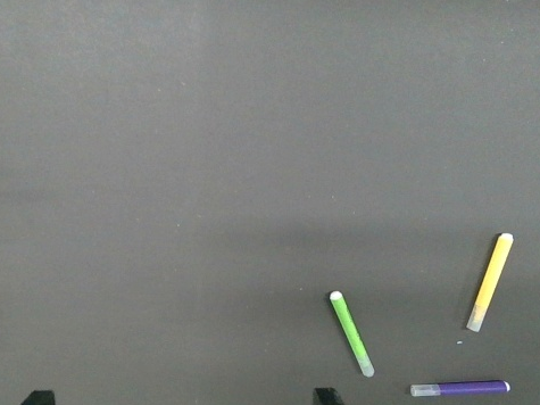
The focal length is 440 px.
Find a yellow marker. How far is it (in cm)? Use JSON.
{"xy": [504, 240], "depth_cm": 53.5}
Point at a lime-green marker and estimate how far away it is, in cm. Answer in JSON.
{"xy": [338, 299], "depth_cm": 55.8}
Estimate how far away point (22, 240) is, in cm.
54.4
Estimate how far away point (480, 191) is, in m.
0.526
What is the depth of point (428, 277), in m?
0.560
